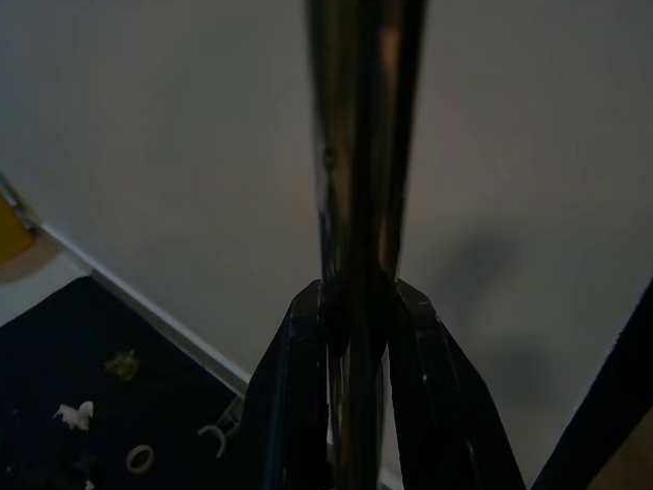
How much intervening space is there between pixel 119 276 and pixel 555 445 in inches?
35.95

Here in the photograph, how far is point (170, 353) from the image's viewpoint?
903 mm

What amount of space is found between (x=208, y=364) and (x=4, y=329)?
0.524m

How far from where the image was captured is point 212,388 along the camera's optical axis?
0.843 meters

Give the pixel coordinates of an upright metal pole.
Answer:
(355, 147)

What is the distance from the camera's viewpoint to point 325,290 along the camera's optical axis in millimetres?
94

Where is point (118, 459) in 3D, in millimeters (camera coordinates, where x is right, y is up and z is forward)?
(-372, -384, 755)

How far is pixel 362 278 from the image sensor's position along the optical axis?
8.7 centimetres

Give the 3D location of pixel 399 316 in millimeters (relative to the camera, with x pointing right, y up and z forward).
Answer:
(15, -15, 88)

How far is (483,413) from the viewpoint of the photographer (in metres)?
0.066

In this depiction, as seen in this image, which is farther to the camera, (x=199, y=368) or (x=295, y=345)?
(x=199, y=368)

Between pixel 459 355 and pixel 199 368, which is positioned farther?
pixel 199 368

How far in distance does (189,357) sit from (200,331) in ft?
0.396

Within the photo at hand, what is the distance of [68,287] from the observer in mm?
1060

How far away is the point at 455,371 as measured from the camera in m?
0.072

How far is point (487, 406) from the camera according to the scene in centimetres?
6.8
